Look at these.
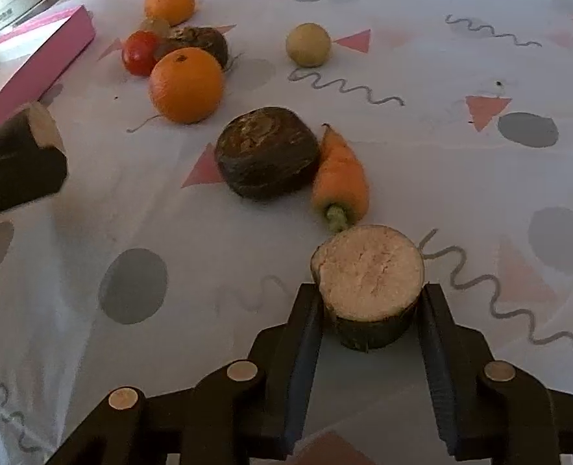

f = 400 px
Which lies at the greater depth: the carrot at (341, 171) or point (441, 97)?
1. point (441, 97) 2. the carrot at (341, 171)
1
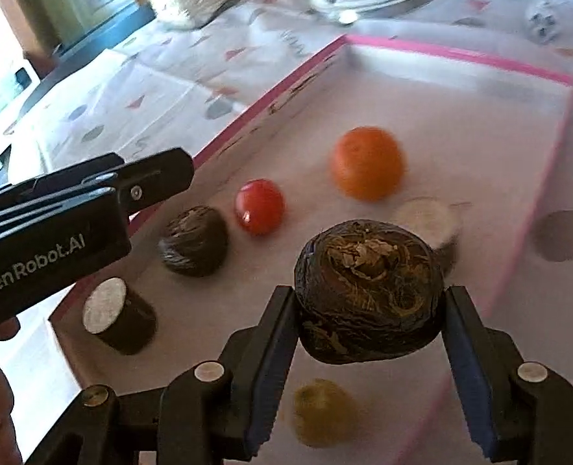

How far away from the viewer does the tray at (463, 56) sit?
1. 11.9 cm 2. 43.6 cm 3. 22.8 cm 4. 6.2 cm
3
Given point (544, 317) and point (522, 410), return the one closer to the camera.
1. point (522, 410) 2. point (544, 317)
1
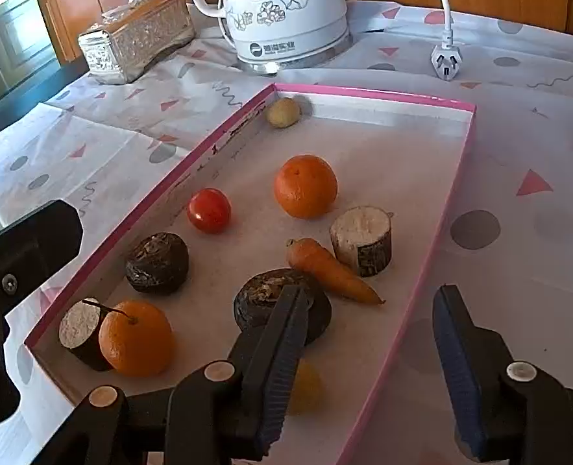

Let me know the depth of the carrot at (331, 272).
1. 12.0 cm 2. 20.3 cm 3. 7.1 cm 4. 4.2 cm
2
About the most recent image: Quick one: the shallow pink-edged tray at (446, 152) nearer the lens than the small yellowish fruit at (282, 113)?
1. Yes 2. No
1
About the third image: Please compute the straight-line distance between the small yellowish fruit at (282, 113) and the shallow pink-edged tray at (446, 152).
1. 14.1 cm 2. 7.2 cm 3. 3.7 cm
1
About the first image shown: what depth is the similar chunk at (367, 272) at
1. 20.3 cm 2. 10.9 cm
2
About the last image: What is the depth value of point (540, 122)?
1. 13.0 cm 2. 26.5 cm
2
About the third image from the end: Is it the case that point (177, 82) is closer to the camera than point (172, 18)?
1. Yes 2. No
1
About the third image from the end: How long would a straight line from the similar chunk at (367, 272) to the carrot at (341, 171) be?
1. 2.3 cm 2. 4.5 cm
2
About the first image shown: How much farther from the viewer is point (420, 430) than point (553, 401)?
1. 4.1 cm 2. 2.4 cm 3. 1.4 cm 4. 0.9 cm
1
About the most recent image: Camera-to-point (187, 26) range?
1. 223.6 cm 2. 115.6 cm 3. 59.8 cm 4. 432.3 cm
3
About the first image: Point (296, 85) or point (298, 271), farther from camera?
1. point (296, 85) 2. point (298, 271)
1
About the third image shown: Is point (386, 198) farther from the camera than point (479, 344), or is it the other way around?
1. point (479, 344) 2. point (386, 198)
2
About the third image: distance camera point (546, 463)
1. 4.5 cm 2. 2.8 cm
1
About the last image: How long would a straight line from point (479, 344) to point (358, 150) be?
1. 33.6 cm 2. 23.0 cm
2
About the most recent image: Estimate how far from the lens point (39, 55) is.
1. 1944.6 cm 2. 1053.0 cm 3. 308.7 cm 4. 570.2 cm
3
